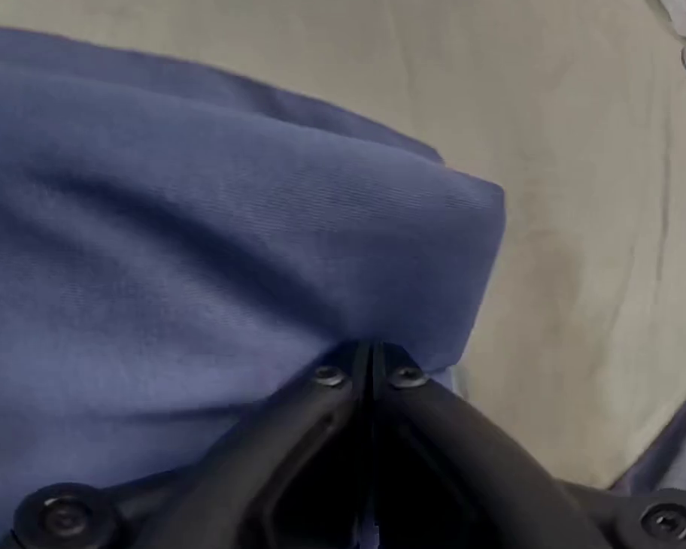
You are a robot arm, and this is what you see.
The surface at 104,4 is at a depth of 11 centimetres.
In camera coordinates, the surface at 74,162 has a depth of 9 centimetres.
The camera is separated from the surface at 675,271 by 27 centimetres.
The camera sees the surface at 253,79 at a depth of 14 centimetres.
Relative to the camera, the surface at 365,276 sits at a depth of 12 centimetres.
The estimated depth of the surface at 634,307 from the camera is 23 centimetres.
